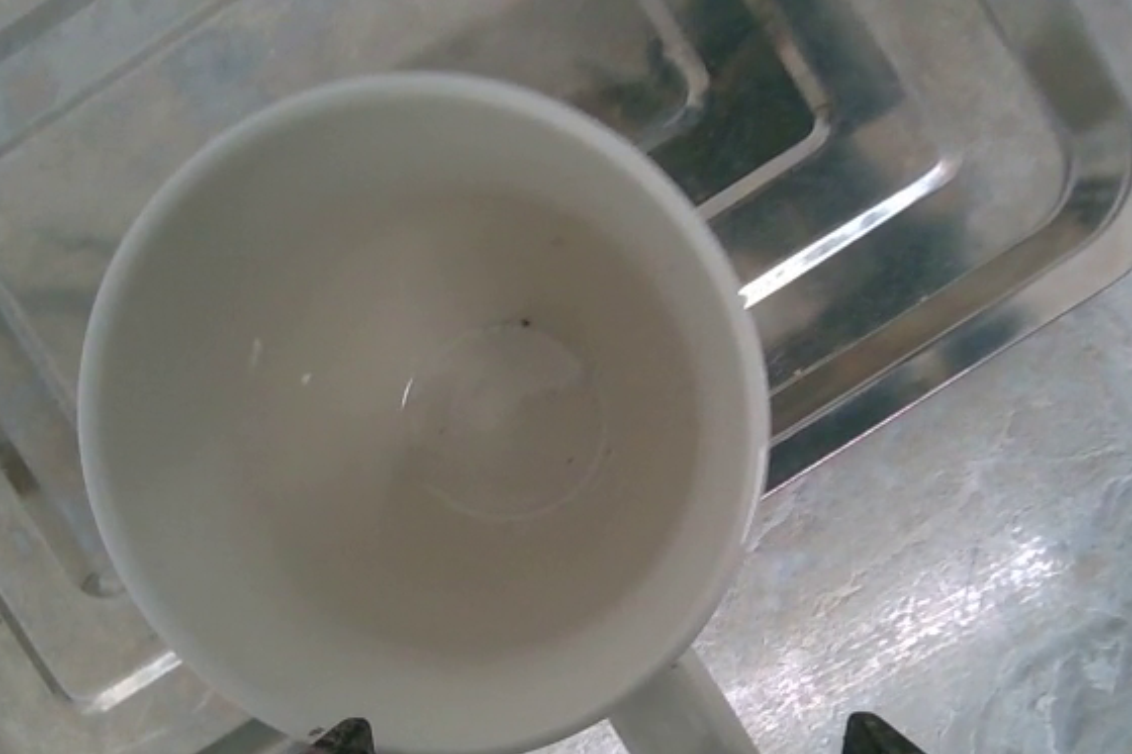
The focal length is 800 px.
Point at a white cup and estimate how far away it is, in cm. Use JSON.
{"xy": [425, 403], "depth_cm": 18.0}
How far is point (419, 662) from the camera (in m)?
0.116
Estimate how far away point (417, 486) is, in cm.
17.7
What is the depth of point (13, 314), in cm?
19.7
